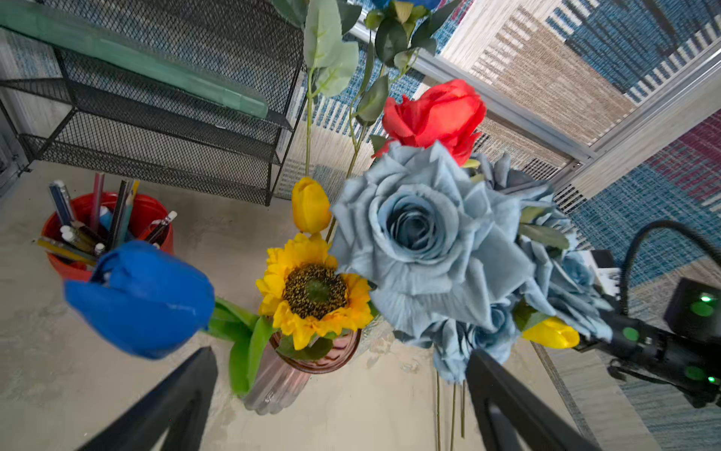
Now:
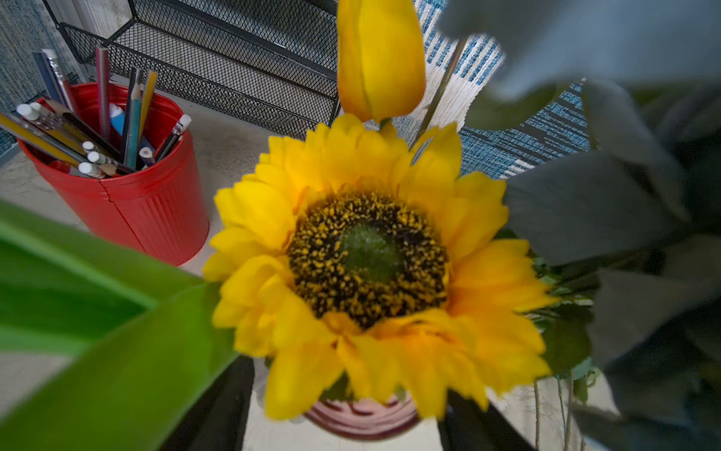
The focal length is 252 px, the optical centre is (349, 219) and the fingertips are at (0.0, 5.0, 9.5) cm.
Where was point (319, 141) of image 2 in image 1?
[290, 247]
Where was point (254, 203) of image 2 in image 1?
[272, 283]
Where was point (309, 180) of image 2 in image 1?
[287, 265]
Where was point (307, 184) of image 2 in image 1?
[287, 266]
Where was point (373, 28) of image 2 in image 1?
[308, 207]
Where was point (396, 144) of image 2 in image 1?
[322, 243]
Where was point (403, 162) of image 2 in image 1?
[325, 251]
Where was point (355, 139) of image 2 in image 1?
[305, 245]
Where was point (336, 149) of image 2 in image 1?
[298, 250]
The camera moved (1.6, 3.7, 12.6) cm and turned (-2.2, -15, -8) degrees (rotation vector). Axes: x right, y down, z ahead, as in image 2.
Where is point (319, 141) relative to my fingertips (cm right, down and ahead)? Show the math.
Match in image 1: (290, 247)
Lens distortion: small, but non-square pixels can throw off triangulation
Estimated depth ≈ 9.0 cm
Right of the camera ≈ -1.1 cm
Down from the camera ≈ -2.6 cm
From the fingertips = (right, down, depth) − fingertips = (-1.1, -2.6, 9.0) − (0.0, 5.0, 9.5) = (-1.1, -7.6, -0.5) cm
Between the fingers? no
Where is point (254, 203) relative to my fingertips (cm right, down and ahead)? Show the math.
Match in image 1: (272, 283)
Lens distortion: small
Corrected for the turn = (272, 283) rotated by (2.2, 15, 8) degrees = (333, 264)
Parallax in x = 333 − 254 = 79 px
Pixels from centre = 333 − 349 = -16 px
Depth = (focal length × move right − pixels from centre × move ahead) / parallax = (252 × 1.6 − (-16) × 12.6) / 79 = (403.2 − (-201.6)) / 79 = 604.8 / 79 = 7.7 cm
Right of the camera = (x − centre x) × depth / focal length = (254 − 349) × 7.7 / 252 = -2.9 cm
Down from the camera = (y − centre y) × depth / focal length = (203 − 219) × 7.7 / 252 = -0.5 cm
From the fingertips = (right, down, depth) − fingertips = (-2.9, -0.5, 7.7) − (0.0, 5.0, 9.5) = (-2.9, -5.5, -1.8) cm
Between the fingers? no
